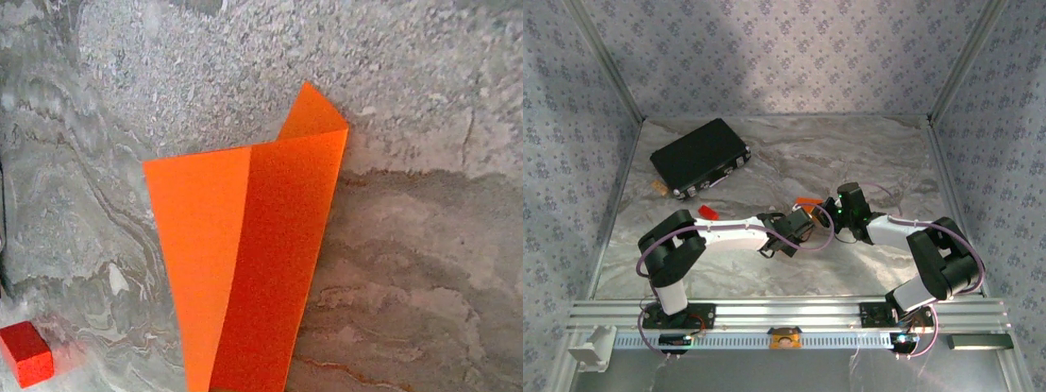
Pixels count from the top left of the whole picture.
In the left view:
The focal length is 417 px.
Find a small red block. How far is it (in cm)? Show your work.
Position in the image: (25, 353)
Edges: (8, 362), (45, 343)
Span in pixels = sqrt((45 - 8)^2 + (362 - 343)^2) = 42 px
Actual span: about 3.5 cm
Distance = focal length * actual span / span in pixels = 417 * 3.5 / 42 = 34.8 cm
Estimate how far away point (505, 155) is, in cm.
7.8
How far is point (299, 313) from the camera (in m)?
0.122
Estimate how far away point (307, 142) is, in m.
0.100
